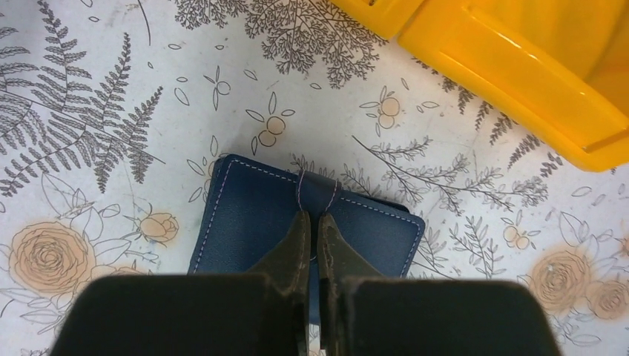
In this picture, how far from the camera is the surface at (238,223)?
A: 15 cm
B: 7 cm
A: 15 cm
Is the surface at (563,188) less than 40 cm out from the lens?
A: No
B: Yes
B: Yes
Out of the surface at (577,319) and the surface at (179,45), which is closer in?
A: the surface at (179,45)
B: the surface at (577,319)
A: the surface at (179,45)
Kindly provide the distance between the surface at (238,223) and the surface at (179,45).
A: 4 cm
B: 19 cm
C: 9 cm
C: 9 cm
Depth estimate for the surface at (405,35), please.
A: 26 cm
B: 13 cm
B: 13 cm
